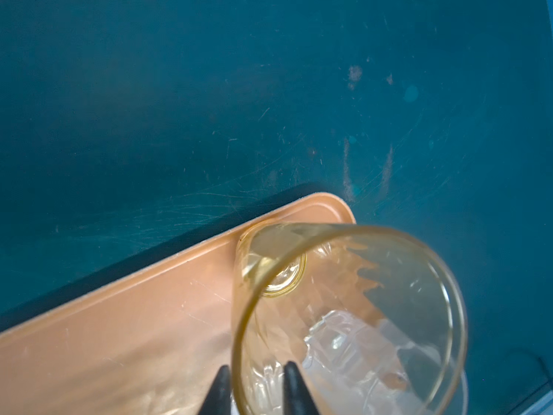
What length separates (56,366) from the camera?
0.525 ft

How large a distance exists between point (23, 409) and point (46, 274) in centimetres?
9.2

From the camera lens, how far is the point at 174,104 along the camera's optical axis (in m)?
0.201

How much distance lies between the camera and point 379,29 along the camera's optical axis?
271 mm

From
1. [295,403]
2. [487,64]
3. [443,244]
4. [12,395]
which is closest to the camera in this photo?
[295,403]

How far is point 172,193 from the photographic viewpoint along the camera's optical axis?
196 mm

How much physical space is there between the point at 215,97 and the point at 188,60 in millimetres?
33

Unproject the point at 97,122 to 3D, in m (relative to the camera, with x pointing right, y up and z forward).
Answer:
(-0.135, 0.059, 0.181)

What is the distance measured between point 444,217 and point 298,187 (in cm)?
17.8

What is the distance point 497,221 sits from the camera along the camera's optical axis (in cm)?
32.1

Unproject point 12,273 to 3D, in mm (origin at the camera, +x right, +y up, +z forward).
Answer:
(-187, -43, 157)

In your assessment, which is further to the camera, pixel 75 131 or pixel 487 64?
pixel 487 64

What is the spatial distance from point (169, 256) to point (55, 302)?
0.085 metres

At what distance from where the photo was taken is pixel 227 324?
0.670 ft

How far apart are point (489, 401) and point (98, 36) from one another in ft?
1.752

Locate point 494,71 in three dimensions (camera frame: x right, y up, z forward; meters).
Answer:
(0.246, 0.143, 0.323)

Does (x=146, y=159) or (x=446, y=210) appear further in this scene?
(x=446, y=210)

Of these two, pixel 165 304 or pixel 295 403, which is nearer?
pixel 295 403

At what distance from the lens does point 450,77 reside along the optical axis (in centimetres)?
30.1

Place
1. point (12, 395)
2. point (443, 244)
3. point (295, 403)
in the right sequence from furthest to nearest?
point (443, 244) → point (12, 395) → point (295, 403)

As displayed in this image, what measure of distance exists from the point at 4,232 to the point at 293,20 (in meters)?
0.278

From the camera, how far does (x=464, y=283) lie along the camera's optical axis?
0.301 m

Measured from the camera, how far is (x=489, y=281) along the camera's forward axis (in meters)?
0.314
